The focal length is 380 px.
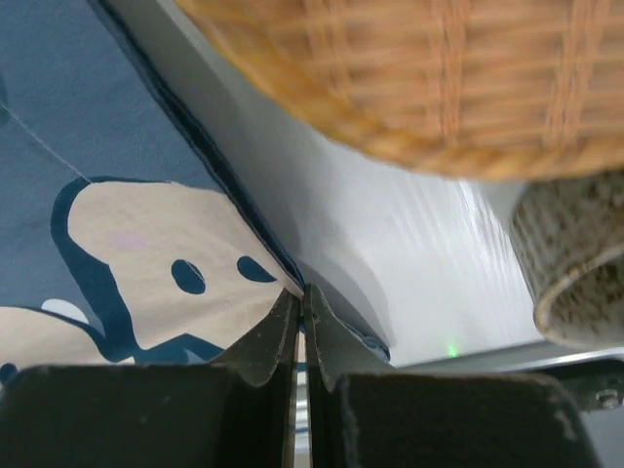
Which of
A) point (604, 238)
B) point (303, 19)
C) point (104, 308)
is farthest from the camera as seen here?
point (104, 308)

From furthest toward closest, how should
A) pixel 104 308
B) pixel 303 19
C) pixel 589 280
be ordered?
pixel 104 308
pixel 589 280
pixel 303 19

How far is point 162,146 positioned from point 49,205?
0.05 meters

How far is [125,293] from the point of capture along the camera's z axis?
0.17 meters

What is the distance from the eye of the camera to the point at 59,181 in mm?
127

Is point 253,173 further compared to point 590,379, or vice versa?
point 590,379

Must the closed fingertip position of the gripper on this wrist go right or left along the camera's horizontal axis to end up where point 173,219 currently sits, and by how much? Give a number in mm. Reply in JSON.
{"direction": "left", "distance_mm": 47}

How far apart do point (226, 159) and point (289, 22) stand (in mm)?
54

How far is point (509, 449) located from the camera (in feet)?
0.10

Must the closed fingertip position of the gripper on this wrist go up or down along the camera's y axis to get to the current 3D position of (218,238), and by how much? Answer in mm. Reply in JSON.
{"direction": "up", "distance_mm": 20}

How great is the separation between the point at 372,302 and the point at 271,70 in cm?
13.0

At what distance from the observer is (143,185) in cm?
12.8

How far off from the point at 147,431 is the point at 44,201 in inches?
5.28

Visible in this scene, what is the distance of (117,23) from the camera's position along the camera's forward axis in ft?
0.30

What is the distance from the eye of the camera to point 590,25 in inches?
3.29

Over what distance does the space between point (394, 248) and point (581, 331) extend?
75 millimetres

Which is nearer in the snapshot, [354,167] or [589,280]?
[354,167]

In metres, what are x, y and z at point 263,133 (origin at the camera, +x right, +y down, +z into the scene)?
(-0.015, -0.032, 0.117)

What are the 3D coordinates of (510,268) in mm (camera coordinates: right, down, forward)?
(88, 14, 169)

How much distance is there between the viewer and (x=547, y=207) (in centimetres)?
12.6

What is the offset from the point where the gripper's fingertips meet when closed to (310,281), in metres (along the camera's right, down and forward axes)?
(0.003, 0.000, 0.024)

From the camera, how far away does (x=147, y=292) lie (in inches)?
6.73

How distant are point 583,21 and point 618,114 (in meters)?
0.03

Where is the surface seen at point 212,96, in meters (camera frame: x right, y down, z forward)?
(-0.028, -0.040, 0.108)

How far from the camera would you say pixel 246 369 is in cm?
7.1

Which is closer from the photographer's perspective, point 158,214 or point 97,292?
point 158,214

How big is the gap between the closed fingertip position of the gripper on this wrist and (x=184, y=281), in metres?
0.05
